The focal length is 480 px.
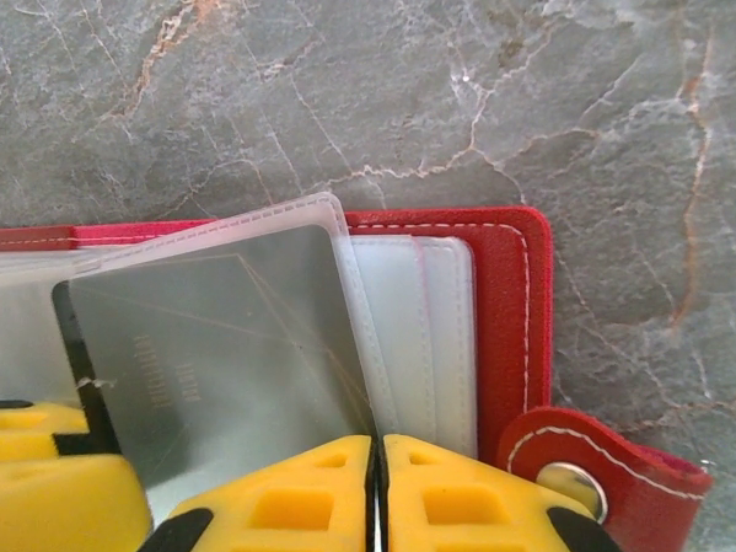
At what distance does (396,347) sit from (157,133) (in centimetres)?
6.9

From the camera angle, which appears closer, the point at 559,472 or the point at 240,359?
the point at 559,472

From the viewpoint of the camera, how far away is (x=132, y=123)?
10.6 centimetres

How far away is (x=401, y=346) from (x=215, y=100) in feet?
0.20

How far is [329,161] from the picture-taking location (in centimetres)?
9.1

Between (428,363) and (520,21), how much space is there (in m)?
0.06

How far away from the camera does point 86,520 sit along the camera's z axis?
0.241ft

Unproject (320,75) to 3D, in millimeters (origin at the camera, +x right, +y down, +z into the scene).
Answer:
(-9, -37, 88)

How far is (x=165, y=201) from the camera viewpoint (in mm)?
107

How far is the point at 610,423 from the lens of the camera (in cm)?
8.2

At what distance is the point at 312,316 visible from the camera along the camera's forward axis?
0.284 ft

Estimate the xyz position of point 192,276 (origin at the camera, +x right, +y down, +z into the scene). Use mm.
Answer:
(-33, 0, 91)

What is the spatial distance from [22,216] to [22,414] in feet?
0.17

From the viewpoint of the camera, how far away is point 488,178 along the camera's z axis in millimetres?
81

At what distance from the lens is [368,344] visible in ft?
0.28

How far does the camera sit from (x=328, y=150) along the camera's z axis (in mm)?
90

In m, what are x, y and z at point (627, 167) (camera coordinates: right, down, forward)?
(0.040, -0.017, 0.073)

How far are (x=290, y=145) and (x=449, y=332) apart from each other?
4.7cm

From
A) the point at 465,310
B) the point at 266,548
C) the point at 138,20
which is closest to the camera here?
the point at 266,548

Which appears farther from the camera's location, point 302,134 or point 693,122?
point 302,134

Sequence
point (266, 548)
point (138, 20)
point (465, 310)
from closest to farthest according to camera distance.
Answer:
point (266, 548)
point (465, 310)
point (138, 20)

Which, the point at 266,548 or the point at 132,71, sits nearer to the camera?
the point at 266,548

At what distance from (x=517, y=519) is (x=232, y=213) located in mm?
76
